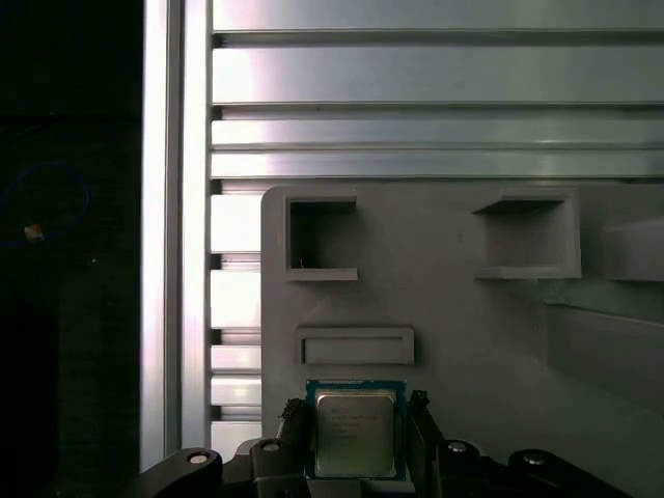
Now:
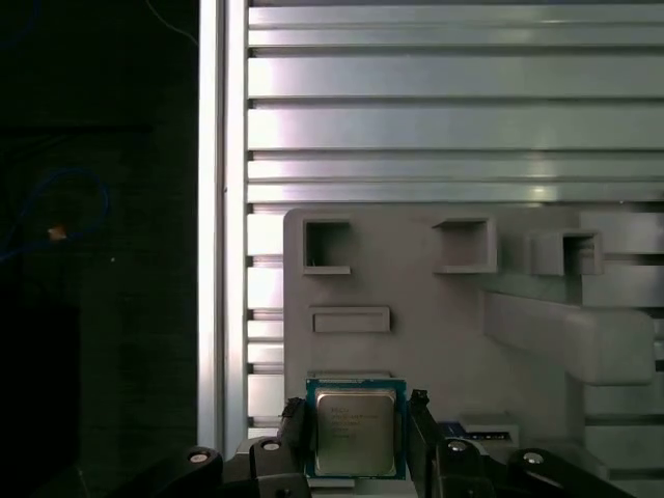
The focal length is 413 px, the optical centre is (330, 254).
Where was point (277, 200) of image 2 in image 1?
[252, 176]
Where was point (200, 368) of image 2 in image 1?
[144, 413]
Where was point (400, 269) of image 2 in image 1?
[428, 272]
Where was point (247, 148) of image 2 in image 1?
[211, 103]
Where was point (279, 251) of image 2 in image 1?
[256, 247]
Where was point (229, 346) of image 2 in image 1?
[185, 377]
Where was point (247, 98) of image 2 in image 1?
[211, 32]
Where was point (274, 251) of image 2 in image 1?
[248, 247]
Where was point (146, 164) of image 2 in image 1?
[131, 157]
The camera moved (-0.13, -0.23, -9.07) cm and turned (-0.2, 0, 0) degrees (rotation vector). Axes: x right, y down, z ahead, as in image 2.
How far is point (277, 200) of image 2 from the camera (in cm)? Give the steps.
Match in image 1: (252, 176)
Lens distortion: small
With the camera's turn undone = (252, 176) rotated by (0.2, 0, 0) degrees = (252, 175)
Shift in x = 252 - 277 = -25 px
Pixels from centre = 252 - 330 = -78 px
Depth = (focal length * move right - pixels from centre * move ahead) / shift = (413 * (-0.13) - (-78) * (-9.07)) / (-25) = (-53.69 - 707.46) / (-25) = -761.15 / (-25) = 30.4 cm
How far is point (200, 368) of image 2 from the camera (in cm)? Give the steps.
Match in image 1: (144, 413)
Lens distortion: small
With the camera's turn undone = (144, 413) rotated by (0.2, 0, 0) degrees = (144, 411)
Shift in x = 144 - 200 = -56 px
Pixels from centre = 144 - 330 = -186 px
Depth = (focal length * move right - pixels from centre * move ahead) / shift = (413 * (-0.13) - (-186) * (-9.07)) / (-56) = (-53.69 - 1687.02) / (-56) = -1740.71 / (-56) = 31.1 cm
